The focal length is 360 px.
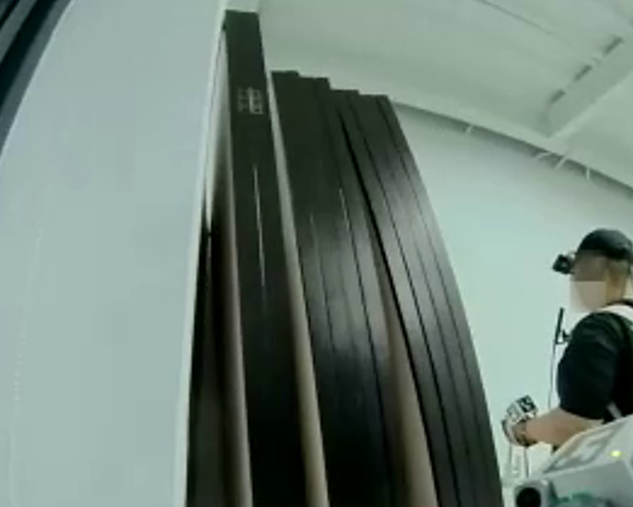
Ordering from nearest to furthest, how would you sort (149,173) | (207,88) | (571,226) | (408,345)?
1. (149,173)
2. (207,88)
3. (408,345)
4. (571,226)

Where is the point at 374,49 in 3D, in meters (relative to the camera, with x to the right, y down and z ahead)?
(0.323, -1.077, 1.917)

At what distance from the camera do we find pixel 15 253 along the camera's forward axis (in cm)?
30.7

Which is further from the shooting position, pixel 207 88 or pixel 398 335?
pixel 398 335

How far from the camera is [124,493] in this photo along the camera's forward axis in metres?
0.247

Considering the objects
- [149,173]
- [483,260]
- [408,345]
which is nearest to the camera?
[149,173]

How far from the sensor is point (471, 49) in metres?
1.899

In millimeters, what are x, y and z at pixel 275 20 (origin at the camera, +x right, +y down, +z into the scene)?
(-166, -1161, 1742)

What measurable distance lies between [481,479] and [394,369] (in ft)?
0.768

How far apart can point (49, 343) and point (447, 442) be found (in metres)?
0.560

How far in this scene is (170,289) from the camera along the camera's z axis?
0.337 metres

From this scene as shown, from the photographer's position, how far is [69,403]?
266 mm

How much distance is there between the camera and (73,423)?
26.0 cm

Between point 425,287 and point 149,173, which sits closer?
point 149,173

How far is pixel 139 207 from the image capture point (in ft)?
1.195

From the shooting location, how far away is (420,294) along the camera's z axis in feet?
1.988

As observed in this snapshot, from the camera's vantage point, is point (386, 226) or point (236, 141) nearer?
point (236, 141)

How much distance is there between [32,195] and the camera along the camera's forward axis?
33.8cm

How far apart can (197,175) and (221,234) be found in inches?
3.48

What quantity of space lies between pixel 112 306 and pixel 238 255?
0.519ft

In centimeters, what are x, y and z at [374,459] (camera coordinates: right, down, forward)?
(9.3, 28.9, 47.2)

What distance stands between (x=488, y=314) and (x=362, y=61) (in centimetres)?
145.2

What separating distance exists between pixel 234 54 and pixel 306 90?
0.657 ft
